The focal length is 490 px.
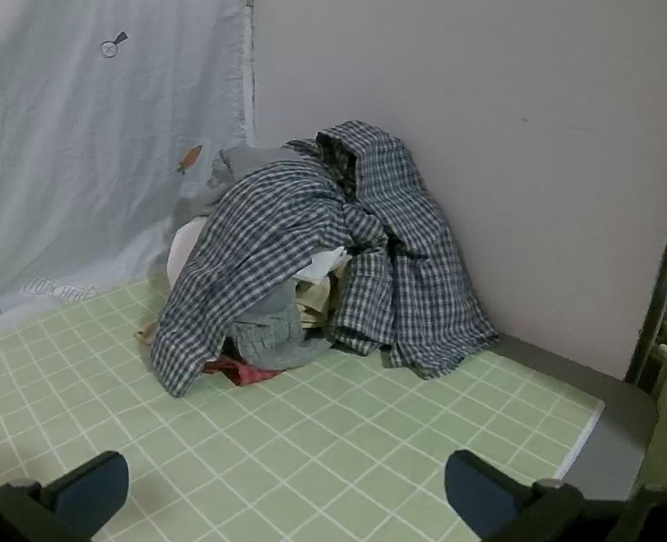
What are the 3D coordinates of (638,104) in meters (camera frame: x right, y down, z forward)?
(0.333, -0.190, 0.443)

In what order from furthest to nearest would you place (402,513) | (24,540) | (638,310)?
(638,310) → (402,513) → (24,540)

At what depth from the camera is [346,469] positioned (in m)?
0.388

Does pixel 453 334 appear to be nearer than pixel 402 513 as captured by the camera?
No

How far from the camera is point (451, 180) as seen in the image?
64.5 cm

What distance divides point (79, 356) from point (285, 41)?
0.594m

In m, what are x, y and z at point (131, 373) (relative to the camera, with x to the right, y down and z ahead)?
(-0.225, 0.112, 0.510)

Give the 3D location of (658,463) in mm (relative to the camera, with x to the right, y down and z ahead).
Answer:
(362, 193, 423)

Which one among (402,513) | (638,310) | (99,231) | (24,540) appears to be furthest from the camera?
(99,231)

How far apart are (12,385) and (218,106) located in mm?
577

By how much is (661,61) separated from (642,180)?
0.449 feet

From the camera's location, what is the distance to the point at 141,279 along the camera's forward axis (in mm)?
760

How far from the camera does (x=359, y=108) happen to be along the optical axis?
0.715m

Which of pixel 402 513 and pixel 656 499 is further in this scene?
pixel 402 513

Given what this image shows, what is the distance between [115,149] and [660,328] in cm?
79.9

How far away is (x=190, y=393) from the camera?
1.586ft

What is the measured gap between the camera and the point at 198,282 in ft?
1.708

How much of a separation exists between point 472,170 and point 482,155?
2.5 cm

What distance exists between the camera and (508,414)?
1.520 ft

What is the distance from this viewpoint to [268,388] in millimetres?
495

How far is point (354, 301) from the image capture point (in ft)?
1.838

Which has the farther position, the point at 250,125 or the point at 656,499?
the point at 250,125

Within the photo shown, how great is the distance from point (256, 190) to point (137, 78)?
0.342 meters
